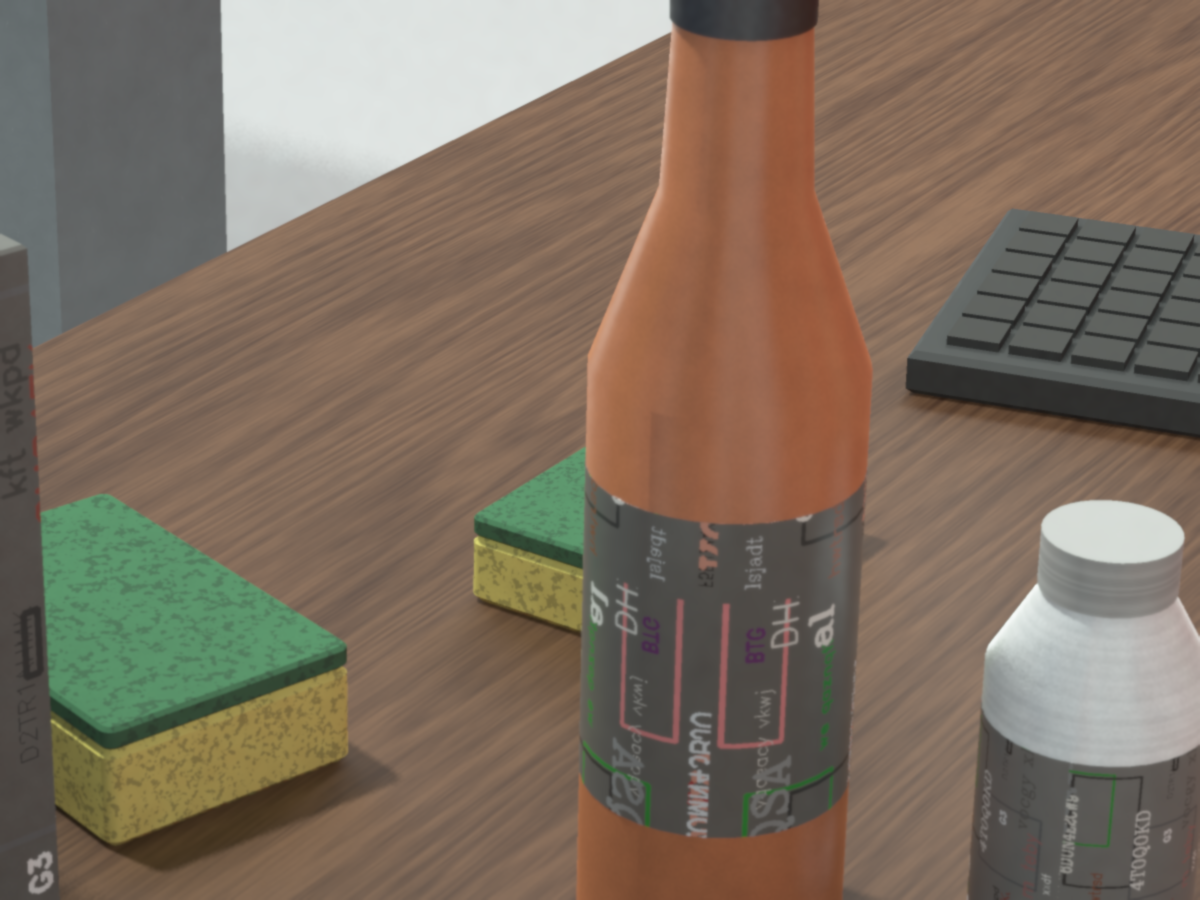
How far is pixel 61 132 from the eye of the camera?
2.533 m

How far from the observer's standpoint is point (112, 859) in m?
0.836

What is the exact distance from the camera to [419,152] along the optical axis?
360.2 cm

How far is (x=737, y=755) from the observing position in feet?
2.511

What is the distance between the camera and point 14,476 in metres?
0.751

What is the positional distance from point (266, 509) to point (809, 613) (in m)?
0.284

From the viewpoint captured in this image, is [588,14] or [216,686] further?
[588,14]

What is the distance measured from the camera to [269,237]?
3.901 feet

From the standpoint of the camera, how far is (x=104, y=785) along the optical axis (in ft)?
2.734

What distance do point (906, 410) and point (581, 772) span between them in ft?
1.007

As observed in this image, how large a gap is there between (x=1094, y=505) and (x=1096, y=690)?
43 millimetres

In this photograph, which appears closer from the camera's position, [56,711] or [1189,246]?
[56,711]

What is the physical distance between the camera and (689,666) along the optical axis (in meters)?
0.757

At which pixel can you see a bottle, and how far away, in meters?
(1092, 720), 0.755 meters

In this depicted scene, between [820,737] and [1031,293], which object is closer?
[820,737]

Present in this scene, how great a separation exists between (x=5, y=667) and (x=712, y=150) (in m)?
0.188

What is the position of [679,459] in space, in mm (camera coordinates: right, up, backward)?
(16, -2, -738)

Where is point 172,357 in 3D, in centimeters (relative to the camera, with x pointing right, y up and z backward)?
(-13.0, 2.8, -109.9)
